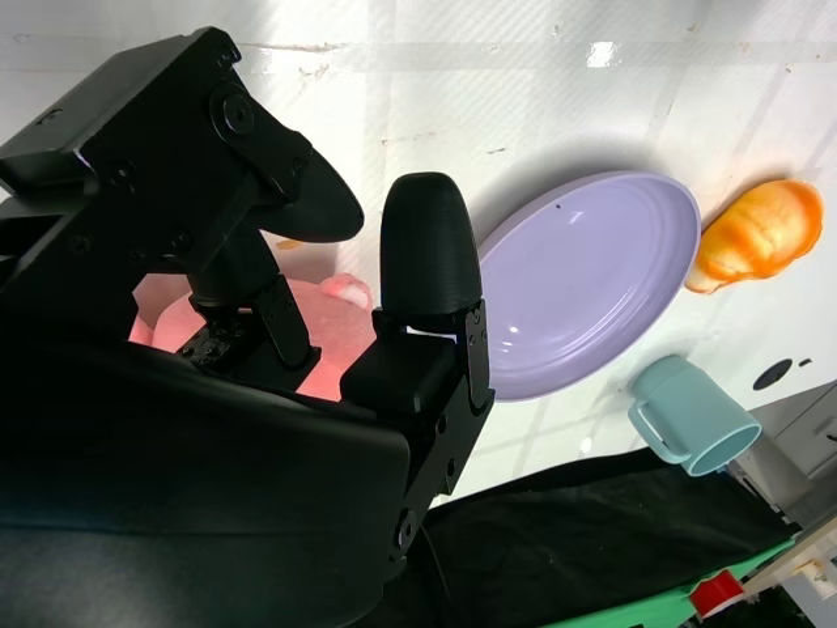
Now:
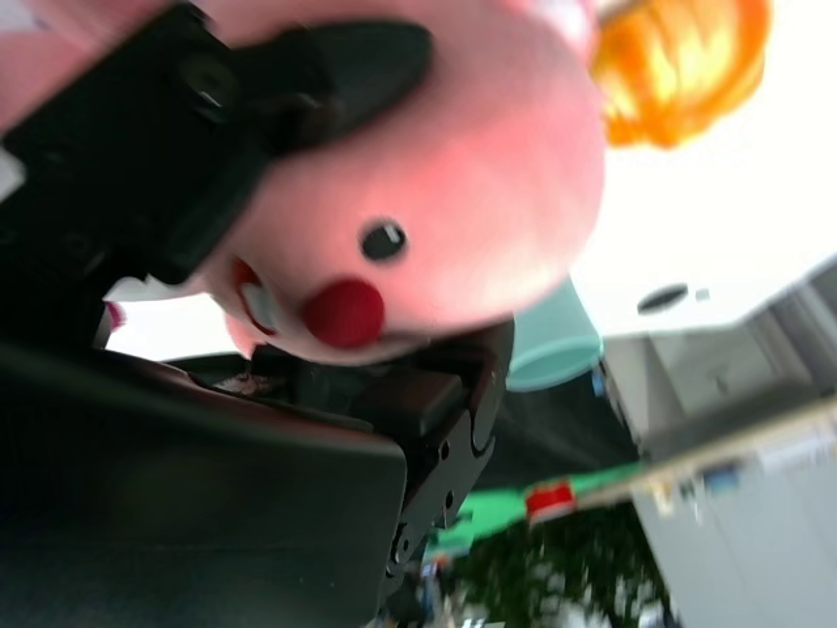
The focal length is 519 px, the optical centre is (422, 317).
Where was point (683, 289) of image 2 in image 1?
[788, 362]
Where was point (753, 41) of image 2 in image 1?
[815, 215]
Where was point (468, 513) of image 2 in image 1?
[638, 626]
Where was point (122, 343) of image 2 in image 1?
hidden
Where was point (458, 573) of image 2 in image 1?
out of view
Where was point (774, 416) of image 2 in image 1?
out of view
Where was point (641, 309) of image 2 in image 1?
[756, 385]
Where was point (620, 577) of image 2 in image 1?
out of view
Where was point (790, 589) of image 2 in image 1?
out of view
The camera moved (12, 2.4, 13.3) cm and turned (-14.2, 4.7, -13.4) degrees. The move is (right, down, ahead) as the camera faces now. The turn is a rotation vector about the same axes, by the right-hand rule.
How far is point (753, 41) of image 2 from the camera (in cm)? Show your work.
In image 1: (815, 215)
Lens distortion: small
With the camera's turn undone = (815, 215) rotated by (14.2, -4.7, 13.4) degrees = (799, 176)
Disparity in y = 176 - 41 = 135 px
Pixels from centre = 176 - 317 = -141 px
Depth = (focal length * move down - pixels from centre * move ahead) / disparity = (519 * 2.4 - (-141) * 13.3) / 135 = (1245.6 - (-1875.3)) / 135 = 3120.9 / 135 = 23.1 cm
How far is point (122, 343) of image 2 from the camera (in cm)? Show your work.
In image 1: hidden, so can't triangulate
Depth by eye ≈ 39.3 cm
